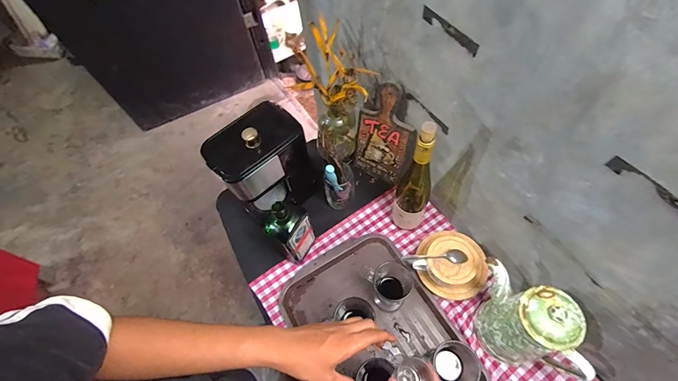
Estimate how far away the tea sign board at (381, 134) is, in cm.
77.0
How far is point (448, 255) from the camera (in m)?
0.639
